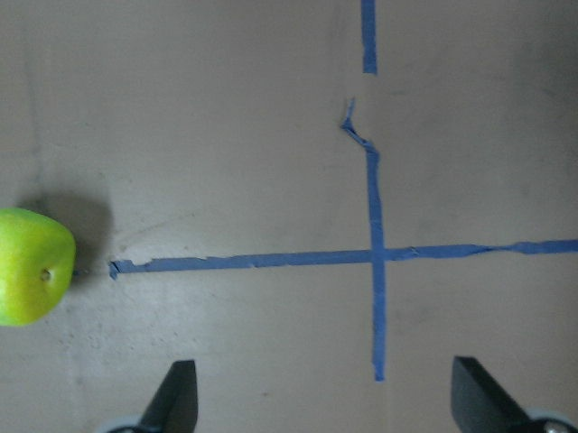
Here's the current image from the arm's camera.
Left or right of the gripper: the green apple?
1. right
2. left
2. left
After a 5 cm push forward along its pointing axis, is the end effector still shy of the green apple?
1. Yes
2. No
1. Yes
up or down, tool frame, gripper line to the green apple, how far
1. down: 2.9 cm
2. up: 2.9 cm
2. up: 2.9 cm
